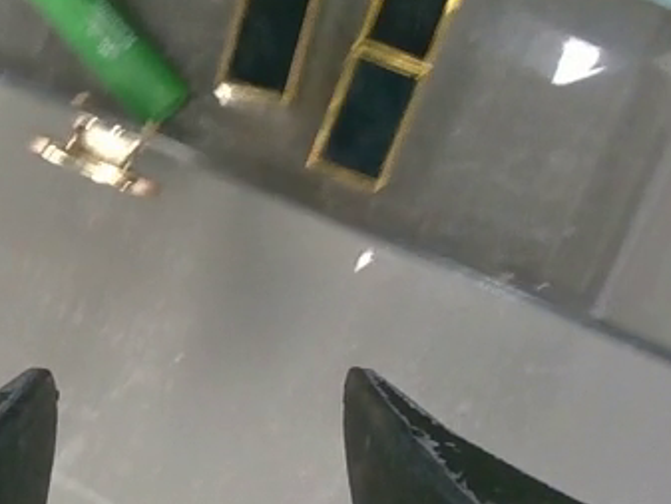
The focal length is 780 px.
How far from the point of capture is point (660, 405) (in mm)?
275

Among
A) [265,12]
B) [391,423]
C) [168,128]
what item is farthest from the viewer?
[168,128]

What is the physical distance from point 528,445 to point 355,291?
0.256ft

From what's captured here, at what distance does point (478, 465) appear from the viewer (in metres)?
0.100

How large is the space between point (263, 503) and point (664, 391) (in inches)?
5.46

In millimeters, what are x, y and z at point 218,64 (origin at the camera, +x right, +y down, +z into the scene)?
(-39, -61, 254)

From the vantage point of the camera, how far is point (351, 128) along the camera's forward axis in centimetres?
23.3

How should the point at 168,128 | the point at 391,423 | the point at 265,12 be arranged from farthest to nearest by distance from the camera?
1. the point at 168,128
2. the point at 265,12
3. the point at 391,423

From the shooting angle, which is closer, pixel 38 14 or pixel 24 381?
pixel 24 381

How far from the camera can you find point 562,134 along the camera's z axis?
0.266 m

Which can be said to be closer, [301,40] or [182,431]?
[301,40]

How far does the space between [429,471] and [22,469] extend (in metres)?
0.061

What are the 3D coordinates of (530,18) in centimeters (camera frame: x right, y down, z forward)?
(6.1, -7.4, 26.2)

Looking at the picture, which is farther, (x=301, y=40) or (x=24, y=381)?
(x=301, y=40)

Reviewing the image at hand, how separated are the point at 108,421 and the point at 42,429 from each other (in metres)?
0.139

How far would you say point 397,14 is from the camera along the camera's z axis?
232 millimetres

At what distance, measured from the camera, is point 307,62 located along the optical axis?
0.844 ft

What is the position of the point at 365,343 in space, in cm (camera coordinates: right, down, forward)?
(0.9, 3.1, 26.6)

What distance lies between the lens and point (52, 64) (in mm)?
250

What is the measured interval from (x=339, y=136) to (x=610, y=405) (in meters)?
0.130

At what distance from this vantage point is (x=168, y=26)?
0.826 ft

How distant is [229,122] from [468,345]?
0.109 metres

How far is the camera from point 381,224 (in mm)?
264
